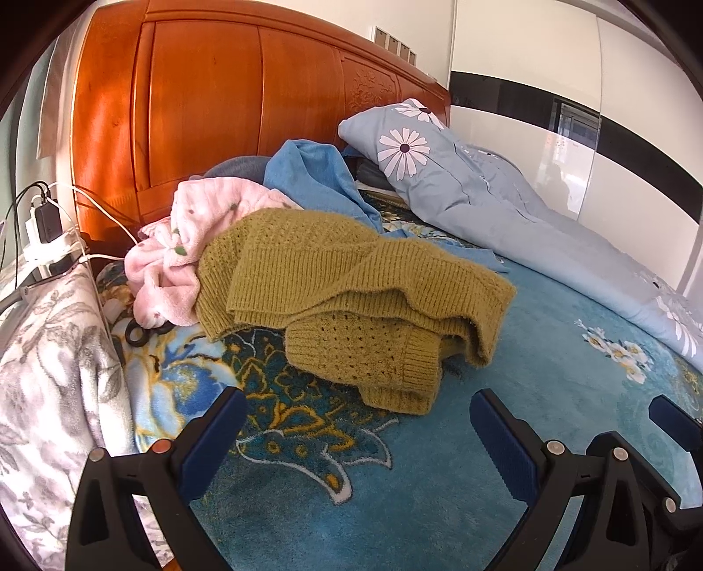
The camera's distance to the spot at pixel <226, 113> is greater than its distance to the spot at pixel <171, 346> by 18 cm.
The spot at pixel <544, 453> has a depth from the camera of 6 cm.
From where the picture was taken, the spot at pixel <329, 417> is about 20 cm away.
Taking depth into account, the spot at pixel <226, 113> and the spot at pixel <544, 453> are 66 cm apart.
